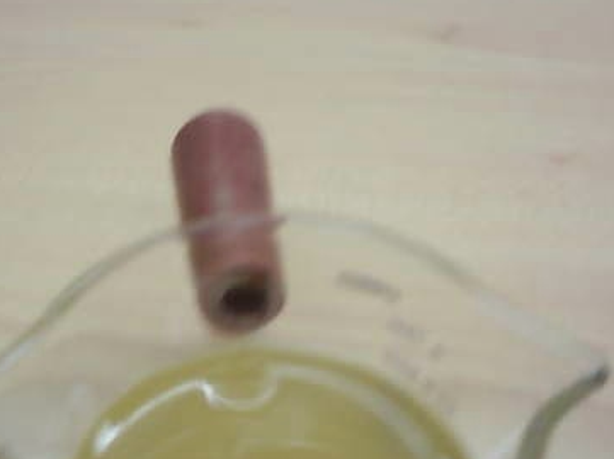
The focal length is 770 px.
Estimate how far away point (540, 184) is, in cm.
20.9
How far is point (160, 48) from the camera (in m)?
0.273
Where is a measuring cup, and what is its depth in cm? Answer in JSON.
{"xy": [458, 347], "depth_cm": 16.6}
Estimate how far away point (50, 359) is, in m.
0.165
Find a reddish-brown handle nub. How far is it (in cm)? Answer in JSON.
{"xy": [220, 160], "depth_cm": 13.6}
